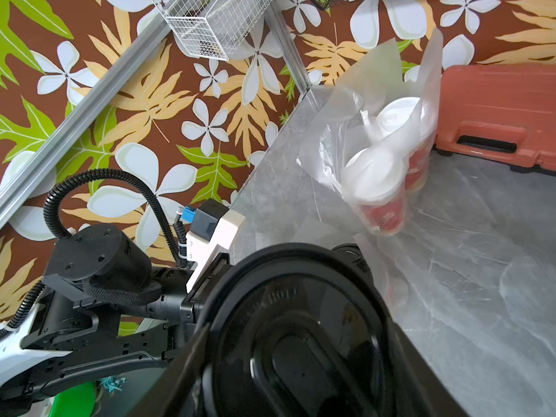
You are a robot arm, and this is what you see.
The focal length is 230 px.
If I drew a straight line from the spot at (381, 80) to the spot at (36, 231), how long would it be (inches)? 27.8
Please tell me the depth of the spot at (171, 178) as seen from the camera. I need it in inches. 25.8
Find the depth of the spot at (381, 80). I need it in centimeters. 34.9
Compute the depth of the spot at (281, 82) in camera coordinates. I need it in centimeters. 81.8
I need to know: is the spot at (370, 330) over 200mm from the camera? no
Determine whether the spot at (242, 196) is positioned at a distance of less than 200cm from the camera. yes
